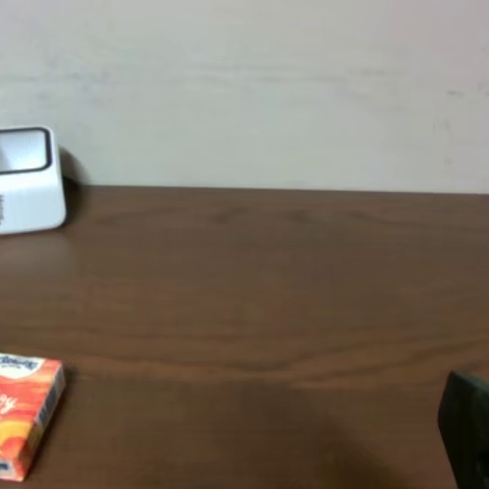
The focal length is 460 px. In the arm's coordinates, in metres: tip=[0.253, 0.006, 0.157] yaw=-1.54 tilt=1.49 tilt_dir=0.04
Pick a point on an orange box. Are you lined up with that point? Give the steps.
Orange box: pixel (20, 383)
Going straight down, the gripper lands: below the picture
Offset right in the picture ≈ -0.117 m
Offset up in the picture ≈ 0.138 m
Picture right, in the arm's axes = (cos(yaw), sin(yaw)) = (cos(-1.54), sin(-1.54)) = (0.031, -1.000)
Picture up, in the arm's axes = (-sin(yaw), cos(yaw)) = (1.000, 0.031)
Move = offset right × picture right + offset up × picture up = -0.117 × (0.031, -1.000) + 0.138 × (1.000, 0.031) = (0.134, 0.121) m
New position = tip + move = (0.253, 0.006) + (0.134, 0.121) = (0.387, 0.127) m
Length of the move = √(0.134² + 0.121²) = 0.181 m
Lined up (within 0.02 m)? 0.181 ≥ 0.02, so no
